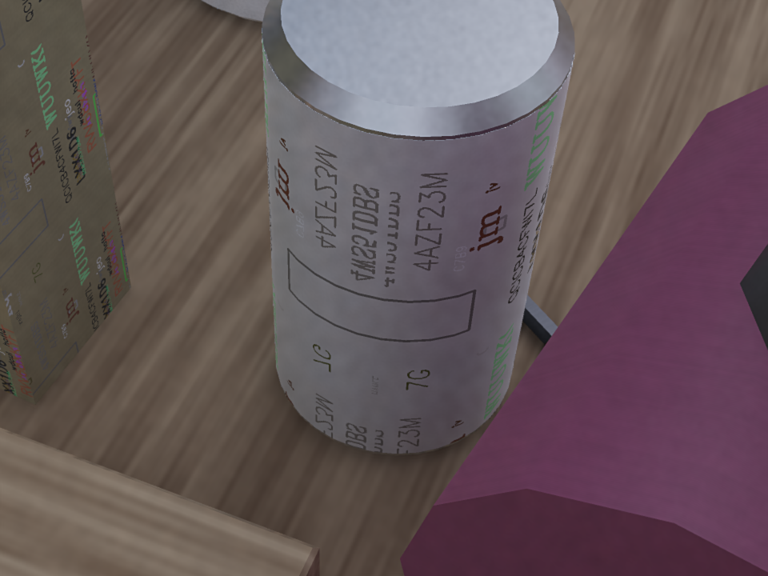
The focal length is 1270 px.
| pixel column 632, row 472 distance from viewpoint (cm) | 17 |
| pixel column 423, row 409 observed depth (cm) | 32 |
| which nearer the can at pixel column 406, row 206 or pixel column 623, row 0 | can at pixel column 406, row 206 |
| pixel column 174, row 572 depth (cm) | 28 |
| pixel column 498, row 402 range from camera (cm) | 34 |
